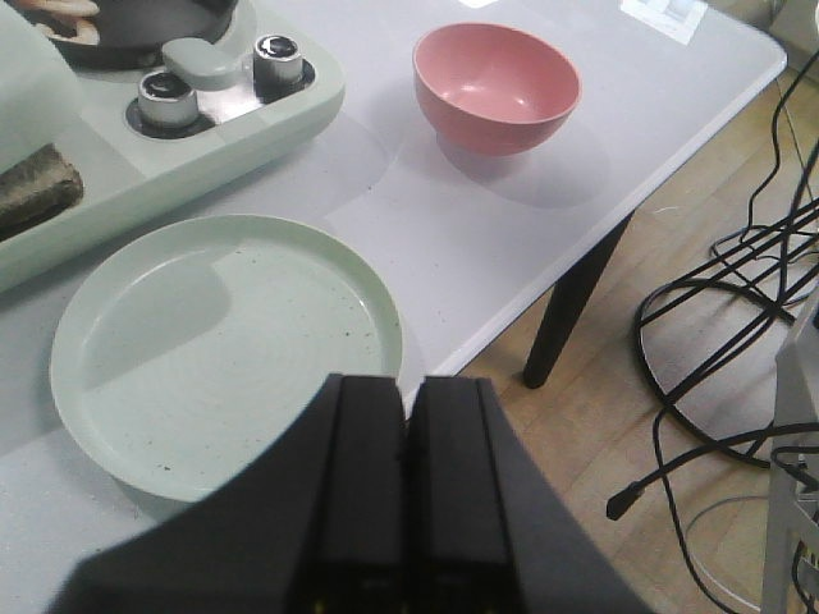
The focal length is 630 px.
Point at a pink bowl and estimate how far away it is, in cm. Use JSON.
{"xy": [495, 88], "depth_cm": 55.3}
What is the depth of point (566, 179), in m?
0.515
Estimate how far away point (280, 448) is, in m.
0.086
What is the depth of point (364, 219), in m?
0.450
